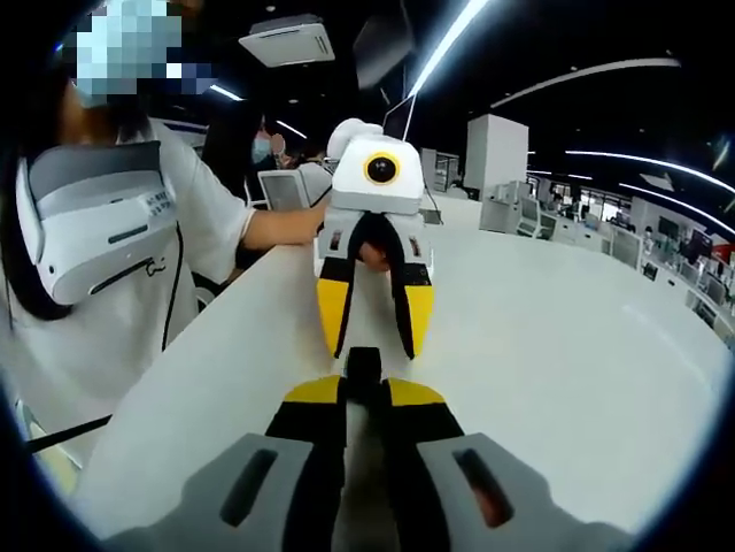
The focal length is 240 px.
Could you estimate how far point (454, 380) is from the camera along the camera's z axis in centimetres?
14.3

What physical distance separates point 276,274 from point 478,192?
4972 mm

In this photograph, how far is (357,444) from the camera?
99 mm

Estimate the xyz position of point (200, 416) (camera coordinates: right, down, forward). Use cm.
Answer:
(-9.4, 8.0, 9.5)

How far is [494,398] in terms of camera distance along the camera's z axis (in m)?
0.124

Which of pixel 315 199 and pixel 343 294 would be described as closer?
pixel 343 294

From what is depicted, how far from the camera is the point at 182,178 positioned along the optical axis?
271mm

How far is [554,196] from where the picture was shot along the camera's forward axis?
3975mm

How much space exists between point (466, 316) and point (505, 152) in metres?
5.126

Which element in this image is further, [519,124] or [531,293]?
[519,124]

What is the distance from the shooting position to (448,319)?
8.44 inches

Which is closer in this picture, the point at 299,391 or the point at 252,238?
the point at 299,391

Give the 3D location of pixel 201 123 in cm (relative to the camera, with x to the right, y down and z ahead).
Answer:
(-365.6, -335.2, 362.0)

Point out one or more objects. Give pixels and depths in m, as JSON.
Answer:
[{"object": "buckle", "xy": [363, 366], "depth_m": 0.140}]

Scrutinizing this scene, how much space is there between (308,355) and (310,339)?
0.019 meters

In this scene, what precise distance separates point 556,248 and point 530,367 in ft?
2.118

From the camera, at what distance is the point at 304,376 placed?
14.1 centimetres

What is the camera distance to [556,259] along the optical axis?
45.9cm
